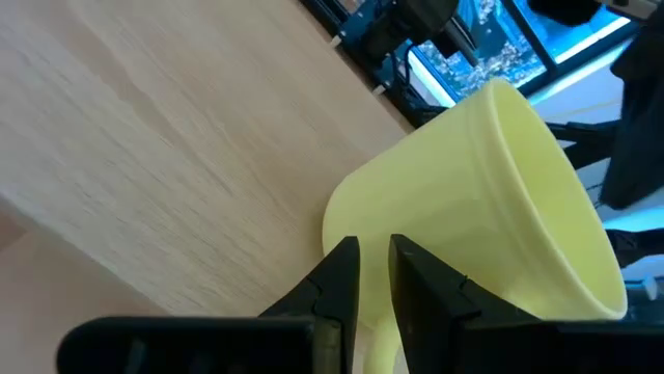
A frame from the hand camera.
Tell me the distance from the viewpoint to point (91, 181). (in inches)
The depth is 4.1in.
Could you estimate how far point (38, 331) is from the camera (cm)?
It's about 18.5cm away.
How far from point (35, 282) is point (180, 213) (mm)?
I'd say 146mm.
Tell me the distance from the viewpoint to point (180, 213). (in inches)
Looks like 4.6in.
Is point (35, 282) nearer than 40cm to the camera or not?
yes
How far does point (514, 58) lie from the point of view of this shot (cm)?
That's 272.1cm.
